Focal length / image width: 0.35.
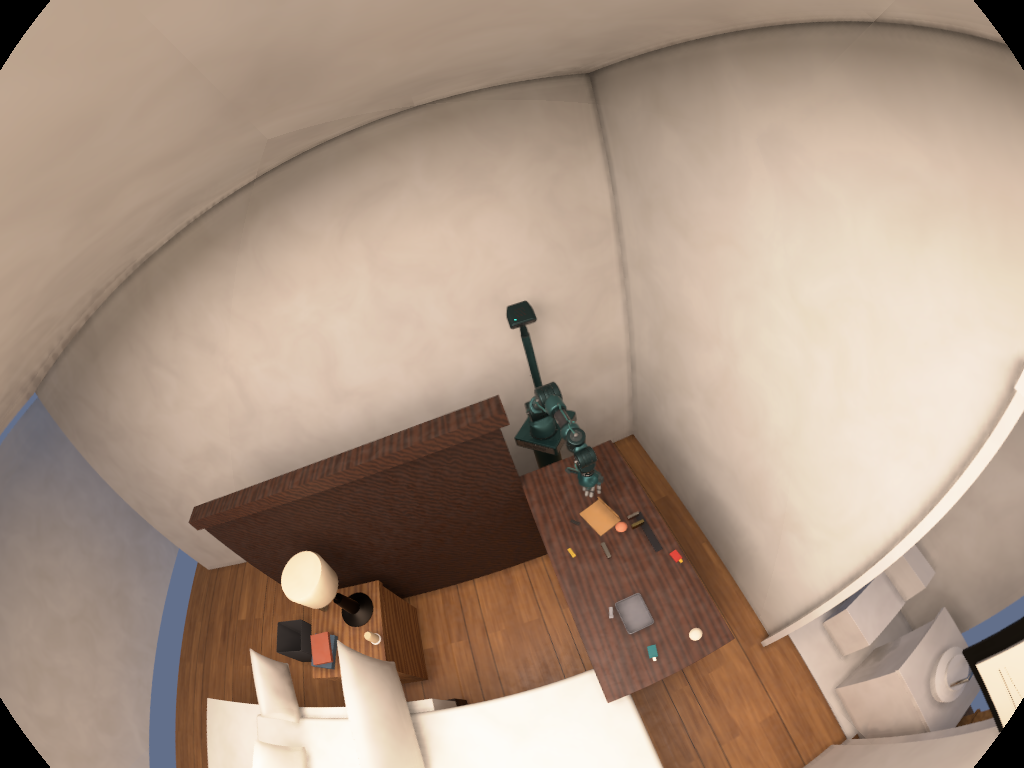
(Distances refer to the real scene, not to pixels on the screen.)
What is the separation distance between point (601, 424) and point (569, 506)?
1258 mm

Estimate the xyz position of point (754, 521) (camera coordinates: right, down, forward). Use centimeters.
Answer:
(125.4, 71.1, 148.6)

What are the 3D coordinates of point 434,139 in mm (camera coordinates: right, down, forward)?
(-368, -1161, 1421)

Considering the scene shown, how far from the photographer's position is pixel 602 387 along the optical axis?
2.585m

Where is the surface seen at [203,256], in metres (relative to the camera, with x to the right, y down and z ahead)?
(-1.637, -0.677, 1.343)

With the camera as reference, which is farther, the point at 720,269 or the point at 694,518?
the point at 694,518

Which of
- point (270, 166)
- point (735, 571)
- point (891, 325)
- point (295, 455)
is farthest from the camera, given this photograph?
point (295, 455)

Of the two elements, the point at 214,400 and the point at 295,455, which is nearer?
the point at 214,400

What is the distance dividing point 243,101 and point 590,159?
66.41 inches

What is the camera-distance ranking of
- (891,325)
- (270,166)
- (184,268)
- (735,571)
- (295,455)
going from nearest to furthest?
(891,325)
(270,166)
(184,268)
(735,571)
(295,455)

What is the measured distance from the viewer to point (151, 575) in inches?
91.69

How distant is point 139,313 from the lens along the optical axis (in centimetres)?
131.9

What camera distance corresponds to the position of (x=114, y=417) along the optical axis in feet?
5.044

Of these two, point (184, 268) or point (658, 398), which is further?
point (658, 398)

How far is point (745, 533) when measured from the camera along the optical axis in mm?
1592

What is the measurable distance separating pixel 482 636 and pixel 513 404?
1604 millimetres

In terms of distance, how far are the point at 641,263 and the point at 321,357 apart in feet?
6.187

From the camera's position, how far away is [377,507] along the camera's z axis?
164.5 centimetres

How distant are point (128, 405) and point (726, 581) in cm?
431.6

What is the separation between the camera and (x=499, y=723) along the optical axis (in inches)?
44.54

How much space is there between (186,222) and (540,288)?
6.542 feet

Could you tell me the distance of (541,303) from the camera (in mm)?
2079

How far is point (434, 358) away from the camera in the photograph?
2.097m
